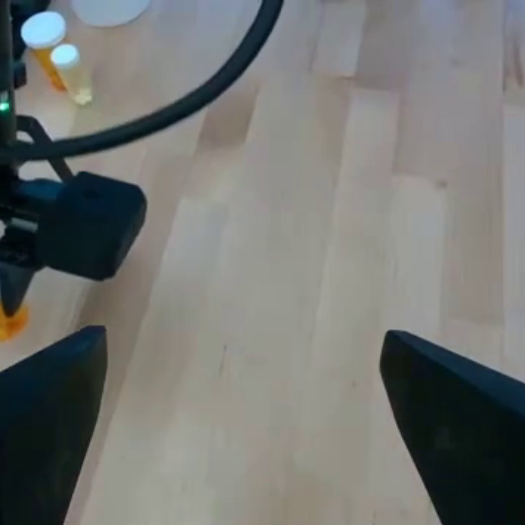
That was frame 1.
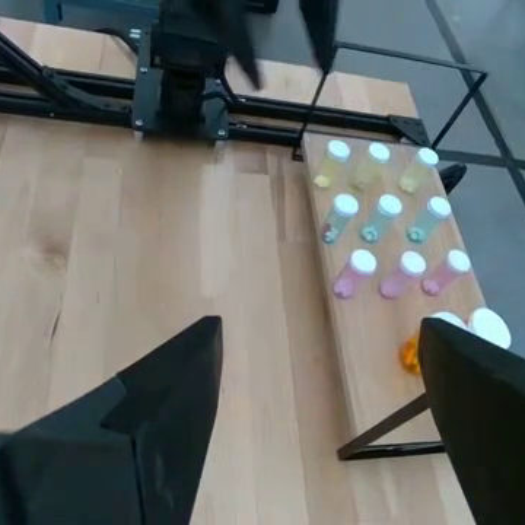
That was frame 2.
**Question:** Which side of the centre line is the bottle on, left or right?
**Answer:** right

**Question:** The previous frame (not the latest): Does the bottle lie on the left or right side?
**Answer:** left

